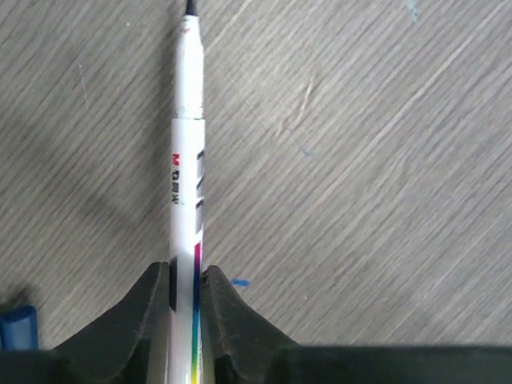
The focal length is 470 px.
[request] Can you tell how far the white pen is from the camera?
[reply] 13 cm.
